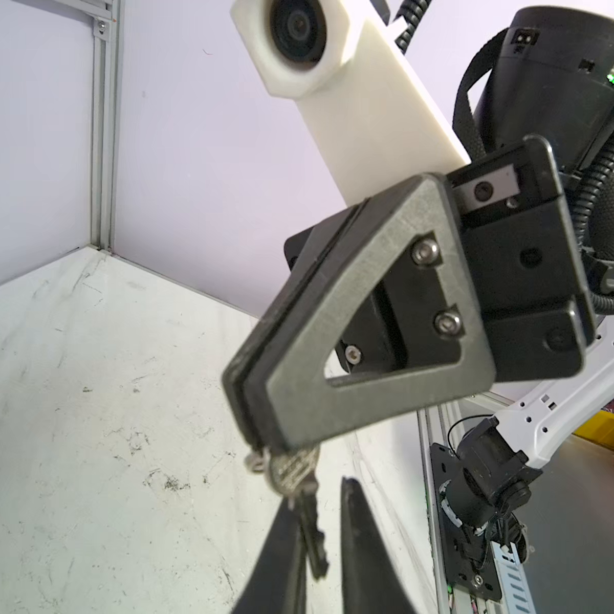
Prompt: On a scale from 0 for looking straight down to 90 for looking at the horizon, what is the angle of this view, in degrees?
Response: 60

